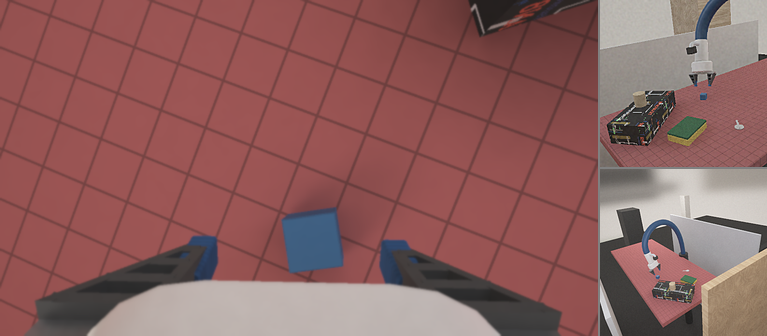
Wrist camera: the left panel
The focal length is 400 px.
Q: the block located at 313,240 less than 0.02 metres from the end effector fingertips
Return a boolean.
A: False
